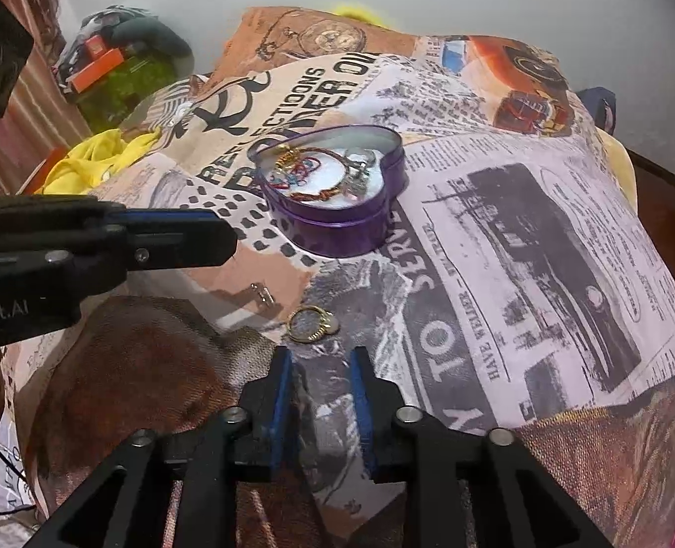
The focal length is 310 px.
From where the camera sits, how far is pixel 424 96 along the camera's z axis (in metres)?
0.267

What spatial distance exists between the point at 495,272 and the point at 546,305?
3.4 cm

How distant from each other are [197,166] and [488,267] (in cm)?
23.0

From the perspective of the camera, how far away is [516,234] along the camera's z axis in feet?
0.526

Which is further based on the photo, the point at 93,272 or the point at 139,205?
the point at 139,205

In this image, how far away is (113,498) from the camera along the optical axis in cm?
3.8

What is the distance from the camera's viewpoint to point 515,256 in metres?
0.151

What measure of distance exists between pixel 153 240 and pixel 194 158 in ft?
0.591

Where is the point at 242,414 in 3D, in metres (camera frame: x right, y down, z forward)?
(-0.024, 0.036, 0.070)

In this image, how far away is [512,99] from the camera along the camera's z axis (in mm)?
276

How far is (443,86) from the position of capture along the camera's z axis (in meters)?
0.281

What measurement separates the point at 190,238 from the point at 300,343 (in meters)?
0.071

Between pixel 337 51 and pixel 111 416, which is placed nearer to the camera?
pixel 111 416

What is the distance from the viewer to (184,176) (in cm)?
21.5

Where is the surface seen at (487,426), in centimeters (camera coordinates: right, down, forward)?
(6.1, 6.0, 10.0)

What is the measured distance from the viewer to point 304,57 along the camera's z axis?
1.461ft

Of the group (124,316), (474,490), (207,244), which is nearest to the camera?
(474,490)

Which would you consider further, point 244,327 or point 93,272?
point 244,327

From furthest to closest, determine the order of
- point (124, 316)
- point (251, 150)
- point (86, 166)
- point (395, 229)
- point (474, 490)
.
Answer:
point (86, 166) > point (251, 150) > point (395, 229) > point (124, 316) > point (474, 490)

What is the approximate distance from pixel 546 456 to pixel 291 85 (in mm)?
381

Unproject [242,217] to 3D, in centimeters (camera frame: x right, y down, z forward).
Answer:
(-6.3, -3.8, 19.6)

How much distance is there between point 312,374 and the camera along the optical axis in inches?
5.06

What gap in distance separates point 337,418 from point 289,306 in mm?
62
